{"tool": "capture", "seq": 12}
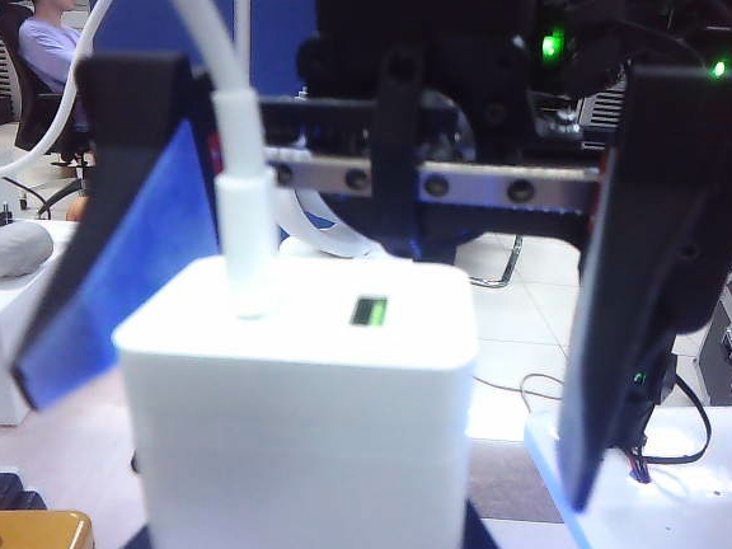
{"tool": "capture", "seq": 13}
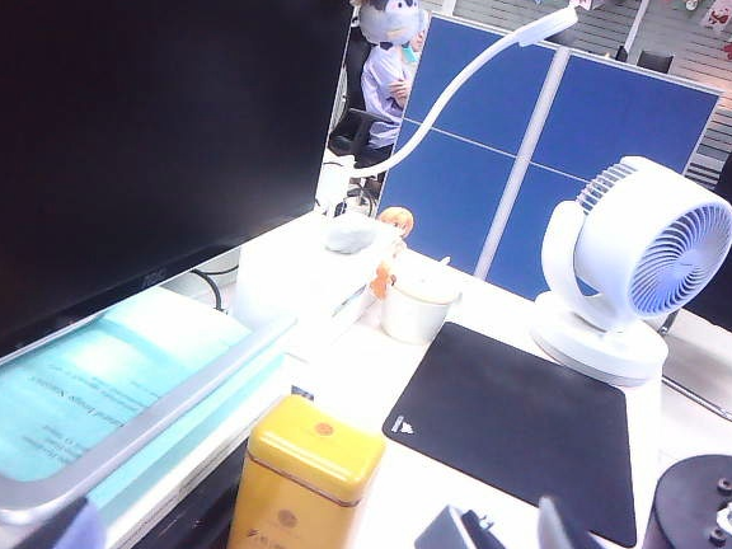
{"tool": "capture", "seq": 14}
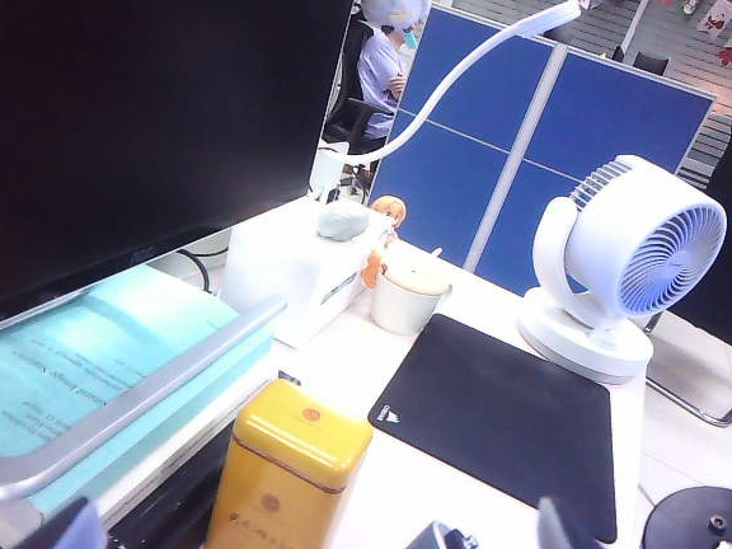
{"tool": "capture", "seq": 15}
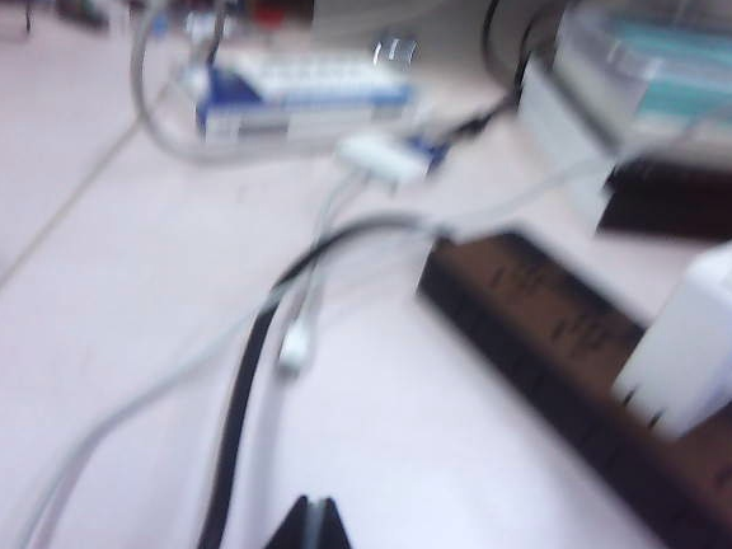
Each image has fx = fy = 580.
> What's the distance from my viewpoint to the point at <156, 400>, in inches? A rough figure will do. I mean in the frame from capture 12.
3 inches
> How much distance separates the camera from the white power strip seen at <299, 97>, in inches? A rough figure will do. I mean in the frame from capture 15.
18 inches
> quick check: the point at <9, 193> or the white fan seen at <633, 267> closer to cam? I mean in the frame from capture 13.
the point at <9, 193>
